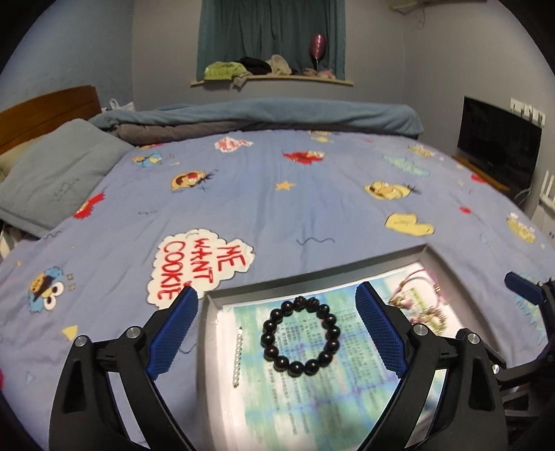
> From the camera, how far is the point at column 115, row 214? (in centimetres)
about 37 cm
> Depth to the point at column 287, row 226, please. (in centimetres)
about 35 cm
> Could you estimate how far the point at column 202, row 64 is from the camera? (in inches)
about 59 in
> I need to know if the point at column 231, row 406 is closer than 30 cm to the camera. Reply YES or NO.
YES
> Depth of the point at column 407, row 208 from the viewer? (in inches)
about 15 in
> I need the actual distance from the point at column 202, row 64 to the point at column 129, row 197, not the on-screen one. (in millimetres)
about 1871 mm
